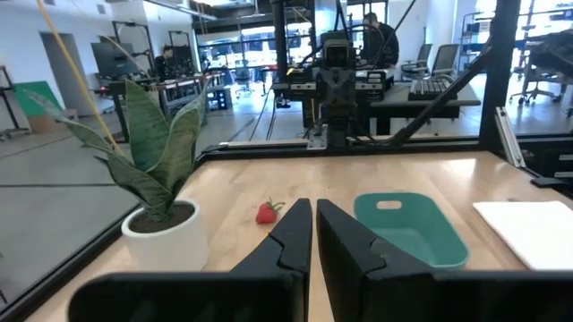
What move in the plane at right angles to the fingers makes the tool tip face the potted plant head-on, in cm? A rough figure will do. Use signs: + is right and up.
-15, -13
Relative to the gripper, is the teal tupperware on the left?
no
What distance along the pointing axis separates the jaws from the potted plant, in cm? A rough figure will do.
19
